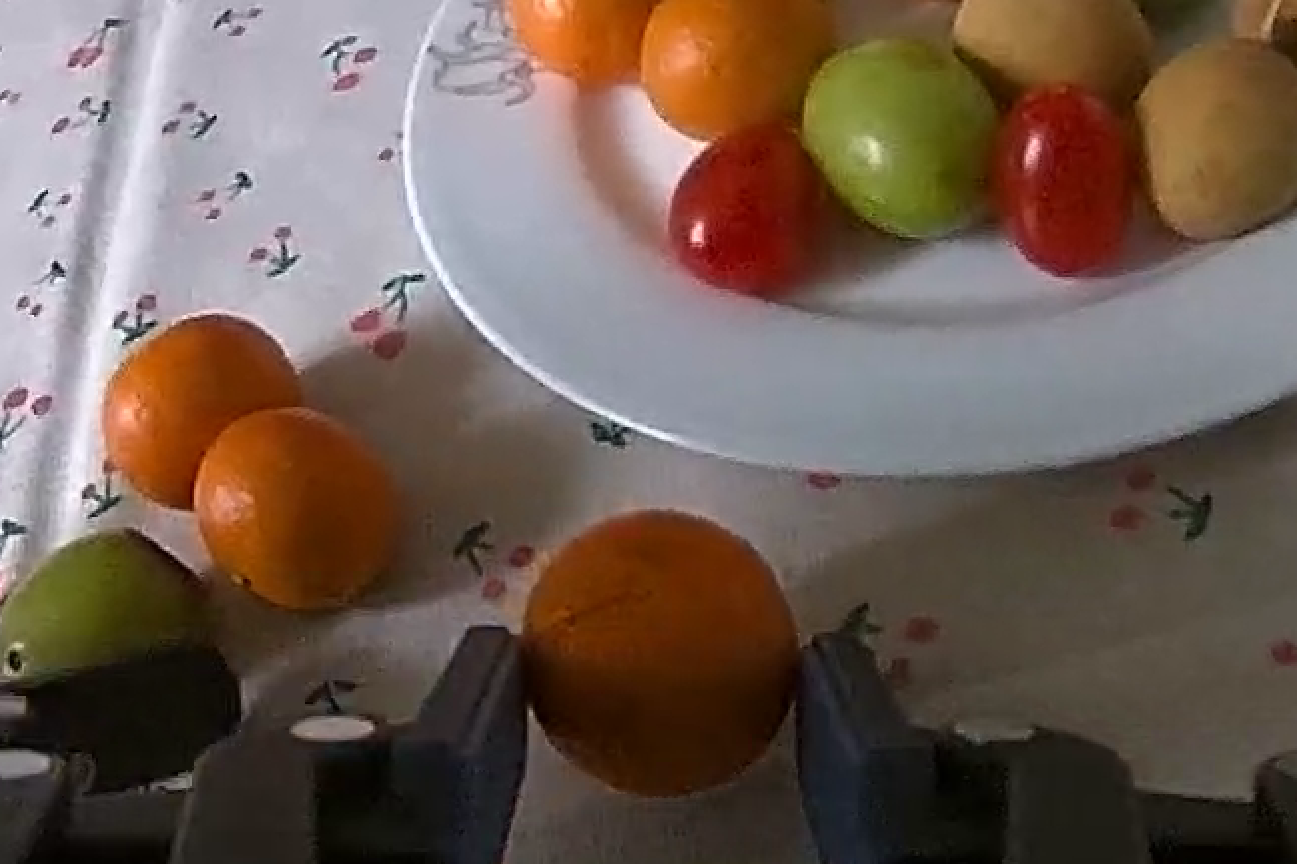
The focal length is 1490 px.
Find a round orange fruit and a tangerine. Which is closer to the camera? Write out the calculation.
Round orange fruit: pixel (300, 519), depth ≈ 20.6 cm
Tangerine: pixel (655, 645), depth ≈ 13.5 cm
Compare the depths: 13.5 < 20.6
Closer to the camera: tangerine
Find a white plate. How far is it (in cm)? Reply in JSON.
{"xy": [922, 356], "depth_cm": 20.3}
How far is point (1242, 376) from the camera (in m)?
0.18
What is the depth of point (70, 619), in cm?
20.5
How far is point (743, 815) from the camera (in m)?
0.18
